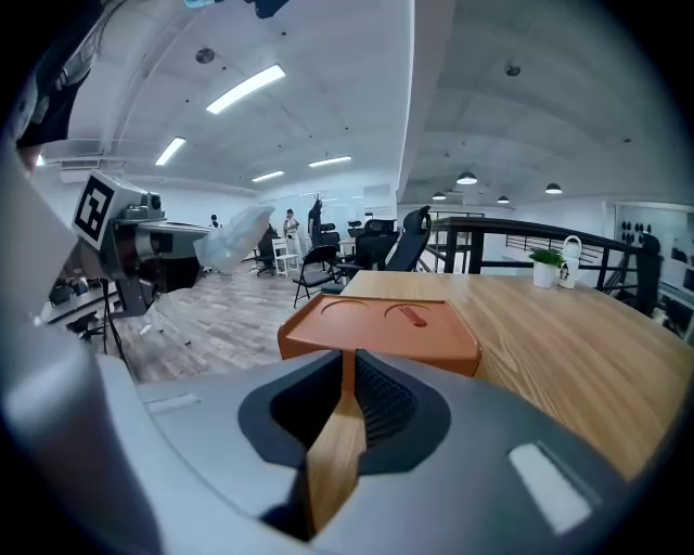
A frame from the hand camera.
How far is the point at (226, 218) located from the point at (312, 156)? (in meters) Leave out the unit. 3.73
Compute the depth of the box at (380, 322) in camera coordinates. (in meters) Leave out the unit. 0.23
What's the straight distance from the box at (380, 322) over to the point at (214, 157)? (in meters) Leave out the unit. 6.35
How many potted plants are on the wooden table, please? There is one potted plant on the table.
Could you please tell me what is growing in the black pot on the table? The pot is white; a green plant.
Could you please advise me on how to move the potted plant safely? Hold the pot and keep it upright.
